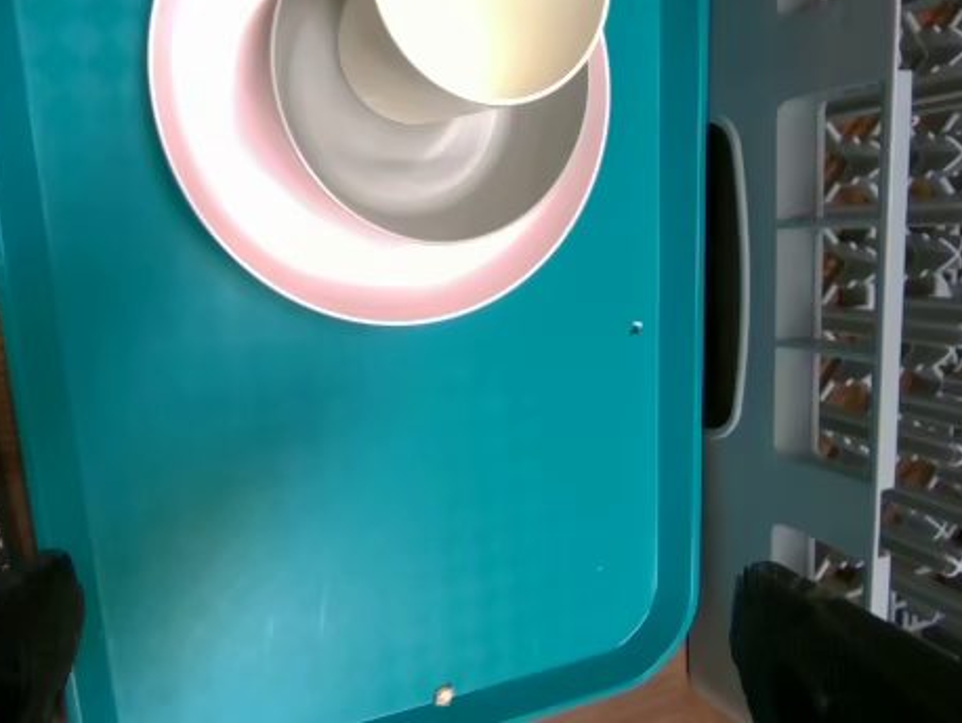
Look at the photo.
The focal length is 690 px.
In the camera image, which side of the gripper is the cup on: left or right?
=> right
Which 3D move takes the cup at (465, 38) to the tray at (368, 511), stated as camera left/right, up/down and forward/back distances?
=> left: 34 millimeters, down: 162 millimeters, forward: 112 millimeters
